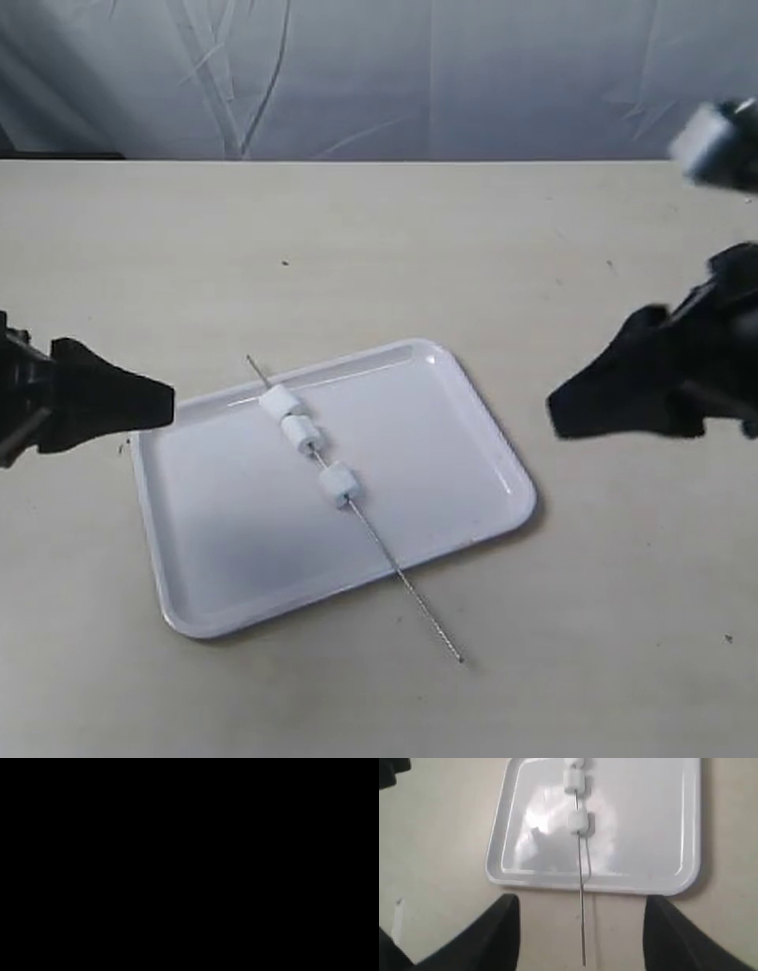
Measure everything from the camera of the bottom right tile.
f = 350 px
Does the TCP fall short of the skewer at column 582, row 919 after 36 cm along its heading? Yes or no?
No
